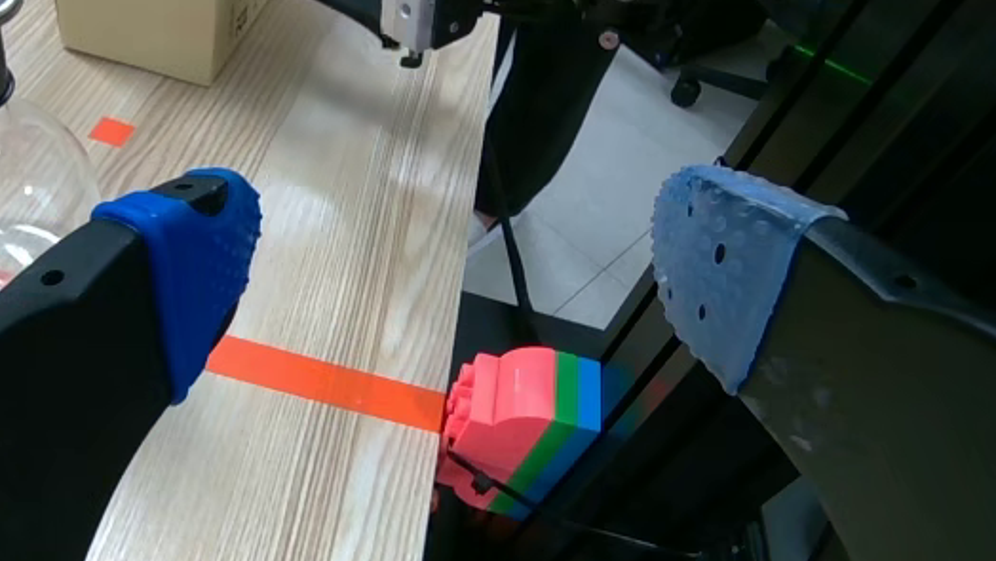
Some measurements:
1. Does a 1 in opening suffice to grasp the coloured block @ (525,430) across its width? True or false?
False.
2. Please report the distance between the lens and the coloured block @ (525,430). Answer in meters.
About 0.293 m.
